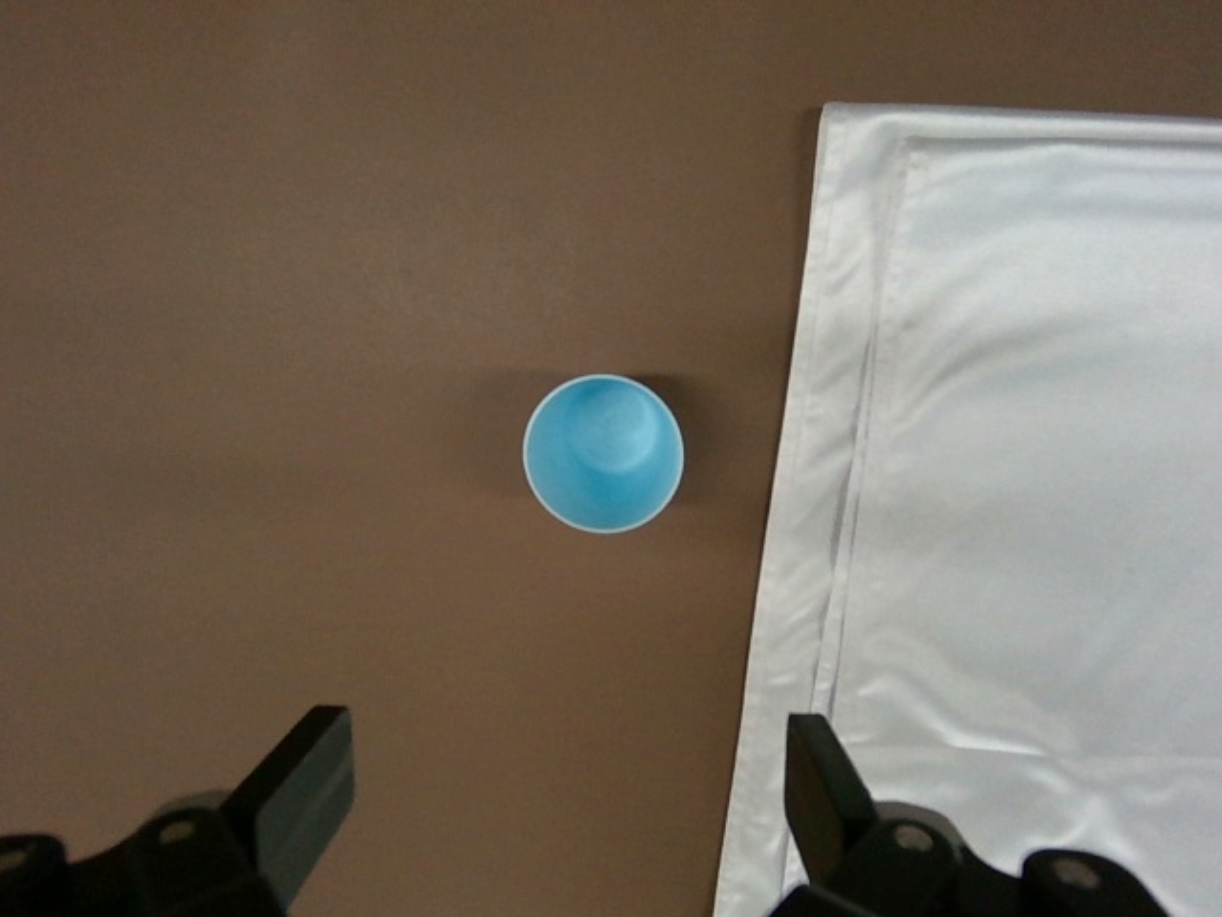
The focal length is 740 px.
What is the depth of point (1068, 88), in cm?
38.0
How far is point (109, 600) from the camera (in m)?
0.47
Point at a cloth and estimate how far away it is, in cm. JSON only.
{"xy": [990, 577], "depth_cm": 43.4}
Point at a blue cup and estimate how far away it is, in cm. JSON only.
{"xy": [604, 440], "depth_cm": 43.1}
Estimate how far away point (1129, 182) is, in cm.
38.4
